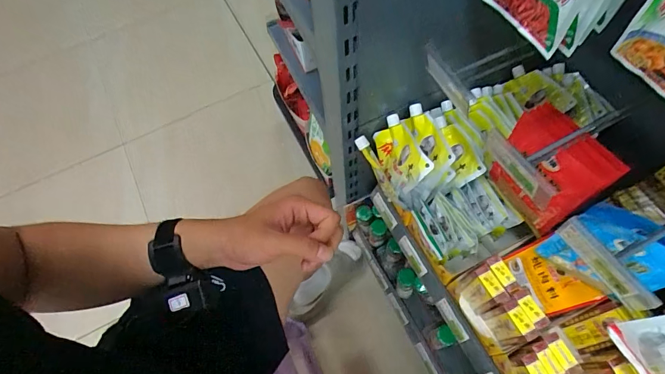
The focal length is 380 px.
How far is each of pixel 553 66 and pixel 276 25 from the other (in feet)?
2.202

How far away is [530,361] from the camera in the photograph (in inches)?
22.32

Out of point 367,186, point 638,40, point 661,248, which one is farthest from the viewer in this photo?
point 367,186

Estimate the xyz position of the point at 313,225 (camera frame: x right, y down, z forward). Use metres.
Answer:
(-0.019, 0.039, 0.394)

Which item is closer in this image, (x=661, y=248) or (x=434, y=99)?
(x=661, y=248)

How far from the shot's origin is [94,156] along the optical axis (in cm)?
153.5

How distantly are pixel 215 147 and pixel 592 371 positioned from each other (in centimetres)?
136.8

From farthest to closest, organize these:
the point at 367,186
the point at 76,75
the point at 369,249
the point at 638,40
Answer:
the point at 76,75 > the point at 369,249 > the point at 367,186 > the point at 638,40

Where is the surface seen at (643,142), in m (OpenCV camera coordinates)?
(0.509, -0.073, 0.629)

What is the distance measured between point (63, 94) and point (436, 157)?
5.111 feet

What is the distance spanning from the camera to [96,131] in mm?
1529

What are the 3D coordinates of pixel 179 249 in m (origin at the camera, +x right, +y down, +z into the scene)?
(-0.160, 0.066, 0.402)

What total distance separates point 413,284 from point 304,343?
1.077 ft

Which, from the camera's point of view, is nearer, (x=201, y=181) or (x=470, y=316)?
(x=470, y=316)

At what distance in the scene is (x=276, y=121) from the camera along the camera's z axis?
1435mm

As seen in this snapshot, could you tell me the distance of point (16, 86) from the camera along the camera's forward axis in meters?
1.498

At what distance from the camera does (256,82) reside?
4.415ft

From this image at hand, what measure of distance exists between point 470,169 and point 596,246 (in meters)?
0.296

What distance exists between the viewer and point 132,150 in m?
1.535

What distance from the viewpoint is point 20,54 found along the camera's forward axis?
4.966ft

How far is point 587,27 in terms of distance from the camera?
0.381 metres

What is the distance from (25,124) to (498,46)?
175.4 cm

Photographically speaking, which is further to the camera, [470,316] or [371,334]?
[371,334]
